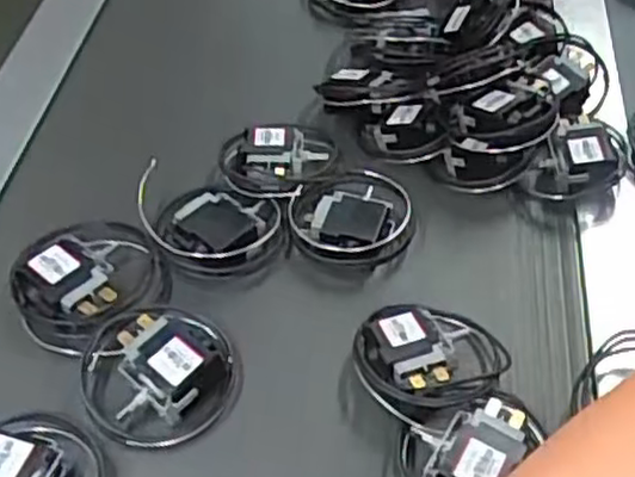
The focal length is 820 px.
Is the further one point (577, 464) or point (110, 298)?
point (110, 298)

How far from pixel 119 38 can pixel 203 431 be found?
0.730 meters

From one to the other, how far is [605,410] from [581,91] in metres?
0.340

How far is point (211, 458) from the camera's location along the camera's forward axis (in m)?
0.459

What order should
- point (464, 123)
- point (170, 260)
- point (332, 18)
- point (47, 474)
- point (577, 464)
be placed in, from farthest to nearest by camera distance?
point (332, 18), point (464, 123), point (170, 260), point (47, 474), point (577, 464)

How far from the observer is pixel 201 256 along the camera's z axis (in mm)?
510

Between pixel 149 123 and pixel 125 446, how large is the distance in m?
0.815

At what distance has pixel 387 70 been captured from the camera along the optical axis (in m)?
0.617

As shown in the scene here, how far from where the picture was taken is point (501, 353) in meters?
0.484

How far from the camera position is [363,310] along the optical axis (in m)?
0.522

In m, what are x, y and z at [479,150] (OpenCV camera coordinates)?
(0.111, -0.060, 0.557)

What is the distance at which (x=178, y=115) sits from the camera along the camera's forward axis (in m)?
1.185

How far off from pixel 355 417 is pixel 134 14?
0.720 metres

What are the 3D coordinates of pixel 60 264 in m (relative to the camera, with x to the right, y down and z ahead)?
(-0.152, 0.015, 0.498)

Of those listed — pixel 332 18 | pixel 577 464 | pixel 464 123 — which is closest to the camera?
pixel 577 464

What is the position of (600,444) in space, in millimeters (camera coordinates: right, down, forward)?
(111, 80, 316)

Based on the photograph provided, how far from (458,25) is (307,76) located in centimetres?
43.0

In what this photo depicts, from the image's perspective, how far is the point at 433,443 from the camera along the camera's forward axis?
44.0cm

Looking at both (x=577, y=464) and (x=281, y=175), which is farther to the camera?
(x=281, y=175)

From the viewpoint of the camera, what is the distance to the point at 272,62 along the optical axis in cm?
105.0

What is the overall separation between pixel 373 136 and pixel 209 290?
0.175 metres

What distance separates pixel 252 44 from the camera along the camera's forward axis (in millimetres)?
1028
